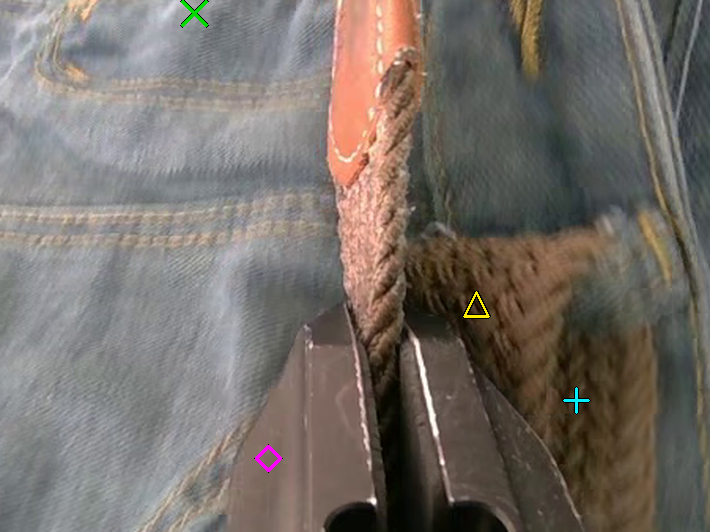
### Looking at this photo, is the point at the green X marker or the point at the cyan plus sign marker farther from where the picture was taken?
point at the green X marker

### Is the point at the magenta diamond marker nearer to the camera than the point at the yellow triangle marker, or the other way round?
point at the magenta diamond marker

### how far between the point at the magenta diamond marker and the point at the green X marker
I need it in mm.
139

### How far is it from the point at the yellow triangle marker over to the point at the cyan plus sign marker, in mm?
20

